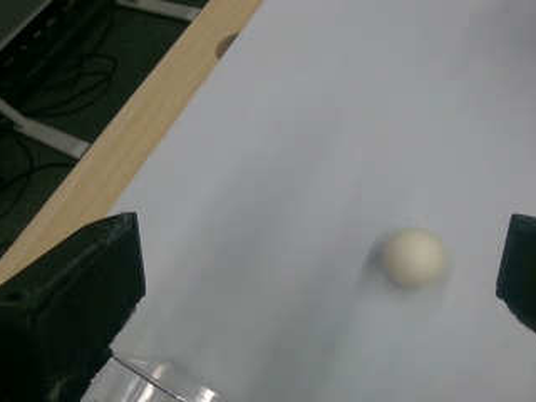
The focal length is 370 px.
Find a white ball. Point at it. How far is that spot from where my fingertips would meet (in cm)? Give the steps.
Where the fingertips would meet: at (319, 225), depth ≈ 11.4 cm
White ball: at (412, 253), depth ≈ 23.2 cm
Ahead = object depth - fingertip depth = 23.2 - 11.4 = 11.8 cm
Right of the fingertips ≈ 7.0 cm
Down from the fingertips ≈ 2.6 cm
Straight-line distance = √(ahead² + right² + down²) = √(11.8² + 7.0² + 2.6²) = 14.0 cm
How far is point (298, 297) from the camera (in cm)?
27.3
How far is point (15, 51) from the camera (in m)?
1.71
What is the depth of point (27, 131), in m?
1.45
